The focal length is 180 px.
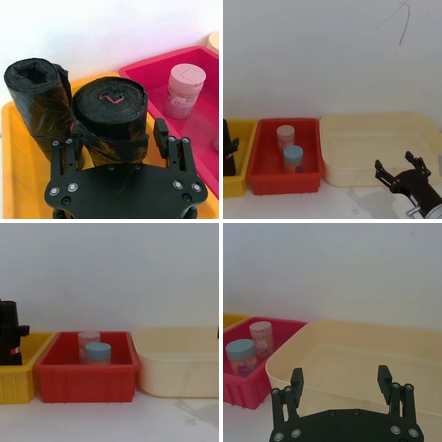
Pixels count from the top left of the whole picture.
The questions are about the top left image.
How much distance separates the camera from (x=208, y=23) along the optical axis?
0.36m

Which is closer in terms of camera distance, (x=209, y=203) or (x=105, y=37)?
(x=209, y=203)

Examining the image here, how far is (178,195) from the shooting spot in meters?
0.10

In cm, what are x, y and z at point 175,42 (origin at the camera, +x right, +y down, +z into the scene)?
(12.8, -13.0, 34.2)

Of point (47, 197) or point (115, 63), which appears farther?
point (115, 63)

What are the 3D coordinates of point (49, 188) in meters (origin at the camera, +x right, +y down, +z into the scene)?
(-0.035, 0.046, 0.104)

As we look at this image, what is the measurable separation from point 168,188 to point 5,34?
0.22 m

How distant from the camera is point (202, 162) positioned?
0.26 m

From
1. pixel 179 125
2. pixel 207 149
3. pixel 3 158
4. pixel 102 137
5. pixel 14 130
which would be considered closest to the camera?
pixel 102 137

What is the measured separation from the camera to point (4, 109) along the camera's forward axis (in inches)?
9.77

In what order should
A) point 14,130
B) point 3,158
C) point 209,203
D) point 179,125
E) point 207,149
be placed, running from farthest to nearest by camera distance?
point 179,125 → point 207,149 → point 14,130 → point 3,158 → point 209,203

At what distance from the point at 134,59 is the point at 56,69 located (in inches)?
7.96

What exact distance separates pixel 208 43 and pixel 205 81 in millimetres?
79

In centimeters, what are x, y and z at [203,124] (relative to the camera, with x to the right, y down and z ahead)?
(16.5, 2.7, 30.8)

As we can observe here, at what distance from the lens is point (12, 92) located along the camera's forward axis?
0.432 feet

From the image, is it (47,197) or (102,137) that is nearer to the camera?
(47,197)

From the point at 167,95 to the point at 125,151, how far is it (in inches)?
7.97

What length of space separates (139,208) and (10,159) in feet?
0.54

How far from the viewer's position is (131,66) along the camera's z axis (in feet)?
1.03

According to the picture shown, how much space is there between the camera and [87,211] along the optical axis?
0.295 ft

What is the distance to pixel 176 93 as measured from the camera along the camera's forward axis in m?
0.28

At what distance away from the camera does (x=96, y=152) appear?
0.463 ft

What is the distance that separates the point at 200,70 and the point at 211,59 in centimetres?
8.2
